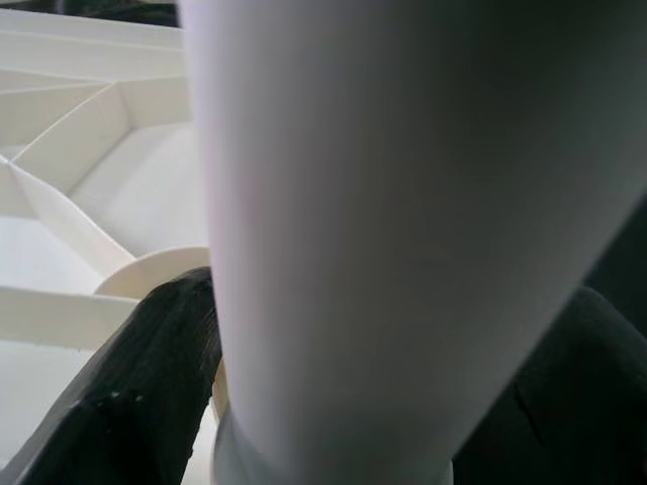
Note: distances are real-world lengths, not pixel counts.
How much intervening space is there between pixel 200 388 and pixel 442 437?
0.039m

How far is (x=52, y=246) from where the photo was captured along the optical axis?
20.6 centimetres

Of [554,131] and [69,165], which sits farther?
[69,165]

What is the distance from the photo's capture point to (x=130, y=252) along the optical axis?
0.199 meters

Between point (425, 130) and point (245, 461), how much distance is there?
2.40 inches

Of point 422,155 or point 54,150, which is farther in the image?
point 54,150

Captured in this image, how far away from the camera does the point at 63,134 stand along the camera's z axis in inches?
10.31

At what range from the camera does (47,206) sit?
0.712 feet

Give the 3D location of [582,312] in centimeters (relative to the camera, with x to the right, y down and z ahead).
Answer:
(4.2, 1.2, 6.6)

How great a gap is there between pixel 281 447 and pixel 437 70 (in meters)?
0.057

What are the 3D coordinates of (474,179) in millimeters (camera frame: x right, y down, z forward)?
(16, -6, 42)

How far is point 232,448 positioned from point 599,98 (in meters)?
0.073

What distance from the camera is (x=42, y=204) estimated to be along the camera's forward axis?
21.9 cm

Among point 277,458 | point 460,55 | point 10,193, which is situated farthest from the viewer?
point 10,193

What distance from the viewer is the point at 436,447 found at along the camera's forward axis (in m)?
0.064

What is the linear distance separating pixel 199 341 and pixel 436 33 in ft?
0.185

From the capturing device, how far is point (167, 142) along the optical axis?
294 millimetres

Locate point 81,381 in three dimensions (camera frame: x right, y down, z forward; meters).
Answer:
(-0.034, 0.020, 0.057)

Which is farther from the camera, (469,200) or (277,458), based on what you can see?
(277,458)

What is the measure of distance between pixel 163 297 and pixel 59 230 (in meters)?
0.180

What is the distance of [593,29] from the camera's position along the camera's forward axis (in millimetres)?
35

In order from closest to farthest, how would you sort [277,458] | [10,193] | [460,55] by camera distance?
1. [460,55]
2. [277,458]
3. [10,193]

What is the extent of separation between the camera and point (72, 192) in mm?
237
